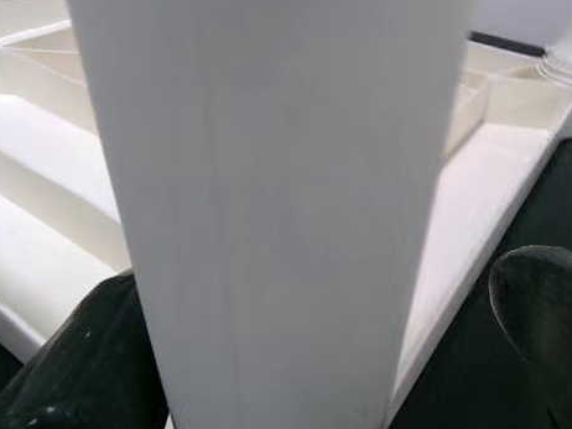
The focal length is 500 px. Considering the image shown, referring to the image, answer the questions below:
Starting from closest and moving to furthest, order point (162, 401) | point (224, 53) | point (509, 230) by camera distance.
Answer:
point (224, 53), point (162, 401), point (509, 230)

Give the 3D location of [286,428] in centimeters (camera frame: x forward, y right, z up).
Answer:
(6.3, 0.0, -2.7)

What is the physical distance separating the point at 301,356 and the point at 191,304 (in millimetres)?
14

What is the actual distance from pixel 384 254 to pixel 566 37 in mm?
388

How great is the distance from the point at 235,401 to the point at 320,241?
2.5cm

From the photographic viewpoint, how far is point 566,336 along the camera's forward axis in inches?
2.82

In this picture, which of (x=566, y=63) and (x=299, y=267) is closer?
(x=299, y=267)

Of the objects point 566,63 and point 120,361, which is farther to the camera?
point 566,63

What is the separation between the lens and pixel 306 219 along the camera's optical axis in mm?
52

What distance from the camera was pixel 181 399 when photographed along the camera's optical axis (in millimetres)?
67

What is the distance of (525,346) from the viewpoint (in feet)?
0.267

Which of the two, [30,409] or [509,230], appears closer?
[30,409]

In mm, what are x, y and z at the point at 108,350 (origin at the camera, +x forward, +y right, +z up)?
(63, -22, -17)

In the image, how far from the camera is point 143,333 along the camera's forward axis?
0.066m

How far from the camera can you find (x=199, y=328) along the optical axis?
0.193ft

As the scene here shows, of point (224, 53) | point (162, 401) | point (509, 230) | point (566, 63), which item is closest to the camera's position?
point (224, 53)

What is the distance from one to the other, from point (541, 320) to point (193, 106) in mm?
63

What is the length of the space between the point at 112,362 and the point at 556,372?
0.063 meters

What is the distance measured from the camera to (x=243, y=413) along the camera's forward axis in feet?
0.208

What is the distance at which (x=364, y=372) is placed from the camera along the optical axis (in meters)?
0.060

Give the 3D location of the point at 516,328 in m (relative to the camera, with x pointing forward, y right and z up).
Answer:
(0.085, 0.040, -0.020)

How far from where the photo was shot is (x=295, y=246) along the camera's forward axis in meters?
0.053
